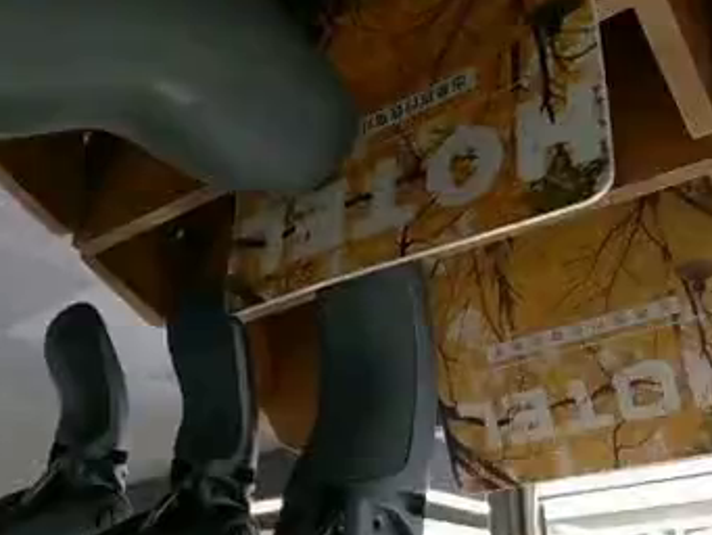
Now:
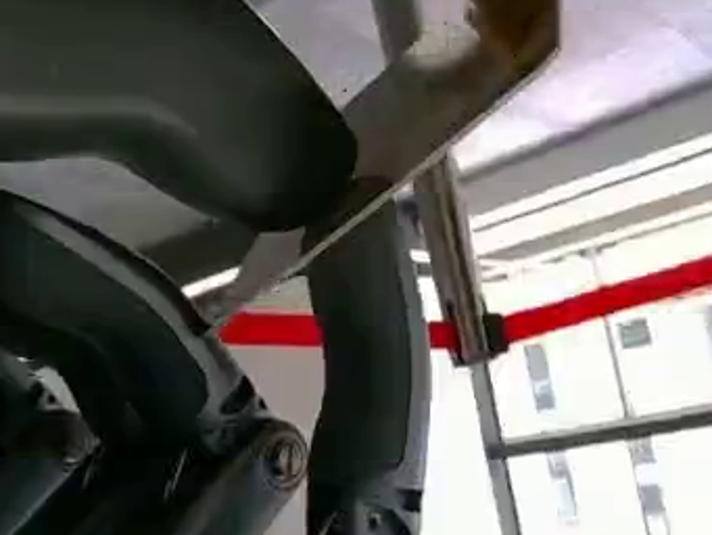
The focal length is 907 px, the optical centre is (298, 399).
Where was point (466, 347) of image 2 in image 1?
out of view
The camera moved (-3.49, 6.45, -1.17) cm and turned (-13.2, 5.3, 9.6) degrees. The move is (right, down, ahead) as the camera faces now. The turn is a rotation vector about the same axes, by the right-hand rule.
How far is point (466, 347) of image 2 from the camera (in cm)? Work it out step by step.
In image 1: out of view, so can't triangulate
Depth by eye ≈ 128.4 cm
